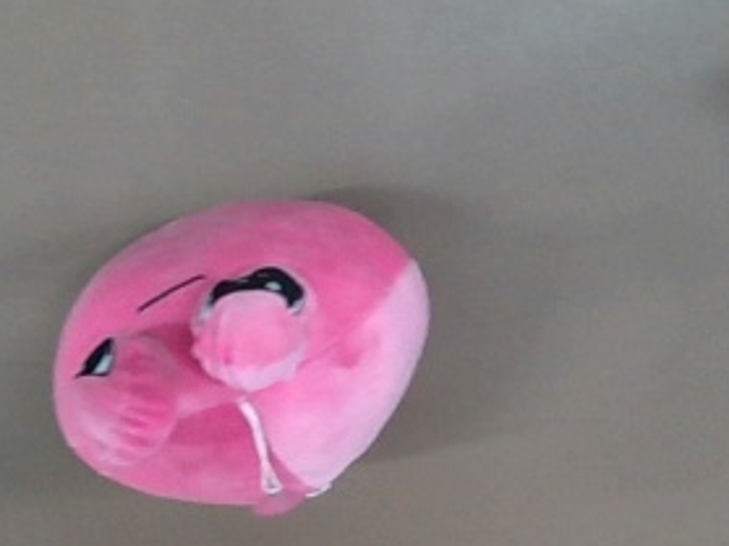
The distance between the lens and the pink toy near (x=239, y=356) is 0.384 m.
In reality, the pink toy near (x=239, y=356) is 0.158 m wide.
